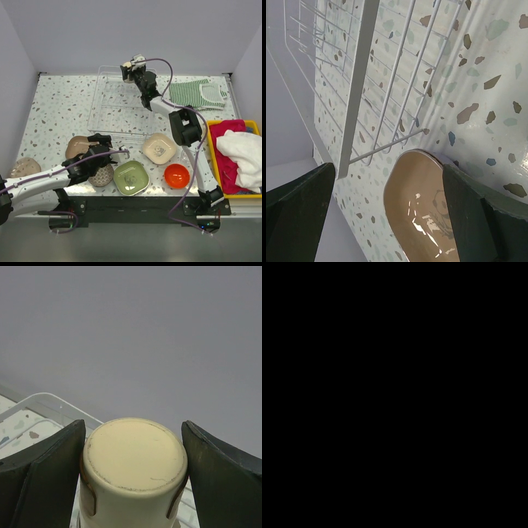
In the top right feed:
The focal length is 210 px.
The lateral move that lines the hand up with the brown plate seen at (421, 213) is 0.036 meters right.
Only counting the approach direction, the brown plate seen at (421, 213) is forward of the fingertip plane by 0.026 meters.
